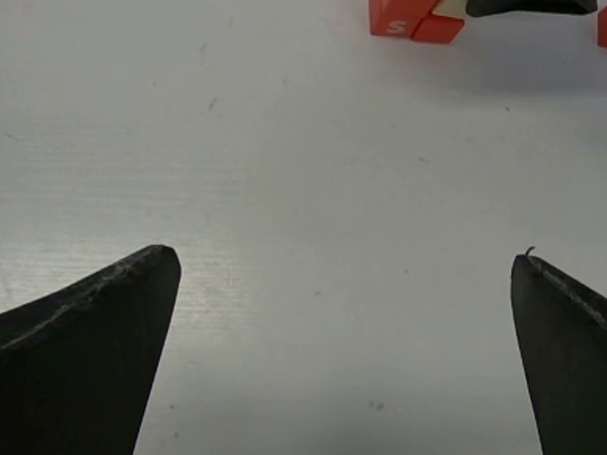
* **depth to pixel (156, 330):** 0.145m.
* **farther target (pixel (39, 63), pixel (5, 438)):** Pixel (39, 63).
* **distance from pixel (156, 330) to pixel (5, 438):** 0.058m.
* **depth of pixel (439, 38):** 0.420m.
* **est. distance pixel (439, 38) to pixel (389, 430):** 0.263m.
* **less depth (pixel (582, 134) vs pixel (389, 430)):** Pixel (389, 430).
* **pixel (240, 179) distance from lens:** 0.390m.
